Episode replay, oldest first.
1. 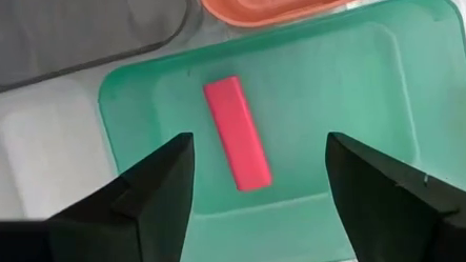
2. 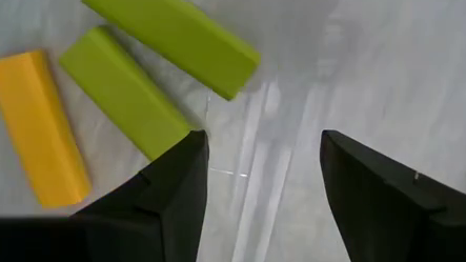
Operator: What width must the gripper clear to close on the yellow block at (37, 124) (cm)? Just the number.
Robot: 2.7
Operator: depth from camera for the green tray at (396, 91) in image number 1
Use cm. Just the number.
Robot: 23.4
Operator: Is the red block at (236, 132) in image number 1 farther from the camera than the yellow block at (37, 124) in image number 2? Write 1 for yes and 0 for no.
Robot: 1
